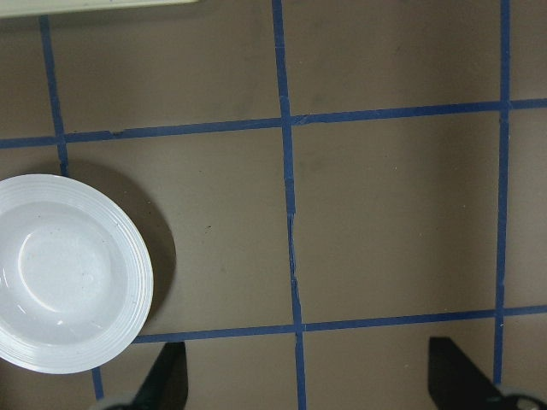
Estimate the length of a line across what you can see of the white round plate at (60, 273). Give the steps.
True size ≈ 21.3 cm
Opposite edges: (76, 181), (76, 371)
Size in pixels = 371 - 181 = 190 px
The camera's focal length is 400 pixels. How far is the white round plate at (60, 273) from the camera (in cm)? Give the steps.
Depth = focal length × true size / size in pixels = 400 × 21.3 / 190 = 44.8 cm
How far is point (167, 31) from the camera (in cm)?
41.6
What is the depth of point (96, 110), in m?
0.428
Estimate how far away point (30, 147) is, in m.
0.434
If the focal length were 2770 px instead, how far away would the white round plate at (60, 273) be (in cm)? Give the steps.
Depth = focal length × true size / size in pixels = 2770 × 21.3 / 190 = 310.5 cm
